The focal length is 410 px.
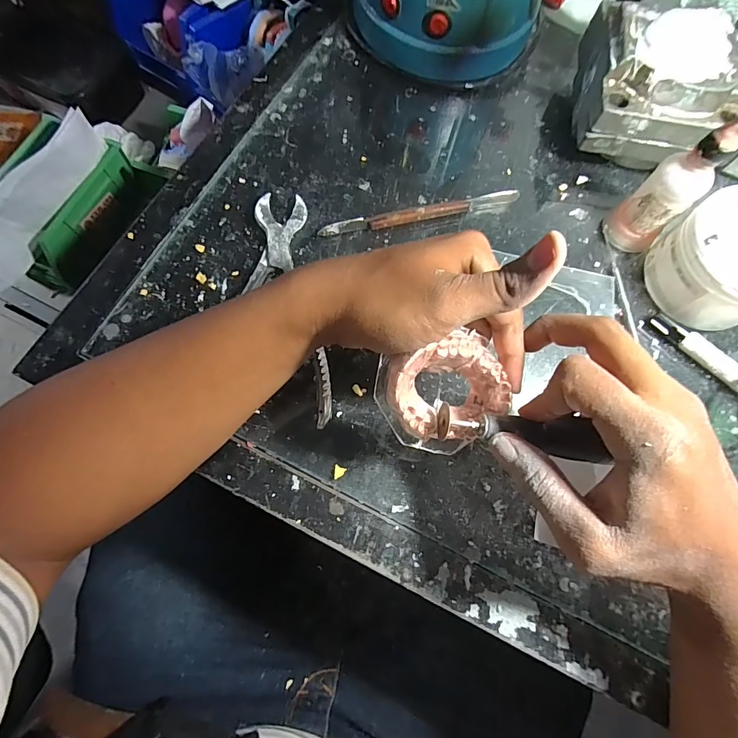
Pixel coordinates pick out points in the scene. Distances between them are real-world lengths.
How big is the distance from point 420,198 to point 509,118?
0.418ft

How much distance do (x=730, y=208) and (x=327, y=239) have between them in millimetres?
327

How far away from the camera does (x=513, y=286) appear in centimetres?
19.3

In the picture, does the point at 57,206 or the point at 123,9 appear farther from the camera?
the point at 123,9

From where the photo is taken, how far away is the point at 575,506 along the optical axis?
199 millimetres

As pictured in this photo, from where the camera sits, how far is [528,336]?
0.806ft

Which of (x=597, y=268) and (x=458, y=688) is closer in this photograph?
(x=597, y=268)

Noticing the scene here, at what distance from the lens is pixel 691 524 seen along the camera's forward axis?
181 millimetres

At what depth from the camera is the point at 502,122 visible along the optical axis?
15.08 inches

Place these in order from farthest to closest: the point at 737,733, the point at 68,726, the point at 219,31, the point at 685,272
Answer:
the point at 219,31
the point at 68,726
the point at 685,272
the point at 737,733

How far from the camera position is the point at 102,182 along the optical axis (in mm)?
482

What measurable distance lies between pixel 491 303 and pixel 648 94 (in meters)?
0.26

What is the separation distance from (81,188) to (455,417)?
488 mm

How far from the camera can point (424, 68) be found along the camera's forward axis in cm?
37.6

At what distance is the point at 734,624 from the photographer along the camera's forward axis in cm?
18.8

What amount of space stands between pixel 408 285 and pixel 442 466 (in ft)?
0.48

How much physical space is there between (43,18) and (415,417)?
2.471 ft

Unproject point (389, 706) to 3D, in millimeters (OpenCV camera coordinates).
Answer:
(21, 341, 417)

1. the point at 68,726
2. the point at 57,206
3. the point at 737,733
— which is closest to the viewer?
the point at 737,733

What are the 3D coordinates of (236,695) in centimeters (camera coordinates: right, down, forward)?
(-12.7, 31.3, 39.7)

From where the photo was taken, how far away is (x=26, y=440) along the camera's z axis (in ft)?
0.70

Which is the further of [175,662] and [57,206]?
[57,206]

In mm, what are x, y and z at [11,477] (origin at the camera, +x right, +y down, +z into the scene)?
(-182, 55, 212)
